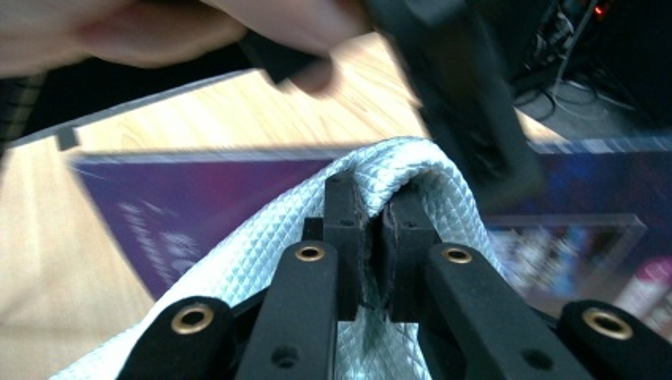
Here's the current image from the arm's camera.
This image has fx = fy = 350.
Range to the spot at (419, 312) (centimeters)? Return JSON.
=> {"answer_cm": 8.1}
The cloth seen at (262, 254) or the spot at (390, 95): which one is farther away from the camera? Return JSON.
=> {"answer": "spot at (390, 95)"}
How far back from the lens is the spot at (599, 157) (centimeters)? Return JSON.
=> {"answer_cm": 10.4}
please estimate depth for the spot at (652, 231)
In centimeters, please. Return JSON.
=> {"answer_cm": 12.3}
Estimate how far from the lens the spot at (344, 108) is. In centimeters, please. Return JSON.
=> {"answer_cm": 47.0}
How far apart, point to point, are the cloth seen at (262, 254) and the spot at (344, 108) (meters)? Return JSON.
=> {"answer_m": 0.397}
